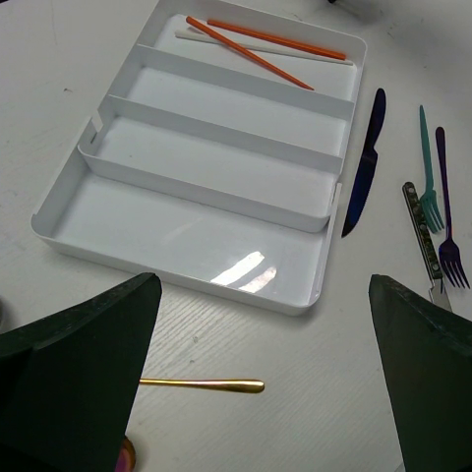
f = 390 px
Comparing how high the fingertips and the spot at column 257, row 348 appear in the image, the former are higher.
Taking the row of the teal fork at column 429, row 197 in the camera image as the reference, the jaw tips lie below it.
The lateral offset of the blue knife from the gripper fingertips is 0.11m to the right.
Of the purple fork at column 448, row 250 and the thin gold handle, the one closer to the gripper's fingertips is the thin gold handle.
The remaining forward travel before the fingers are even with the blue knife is 0.26m.
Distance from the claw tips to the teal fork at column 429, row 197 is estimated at 0.35m.
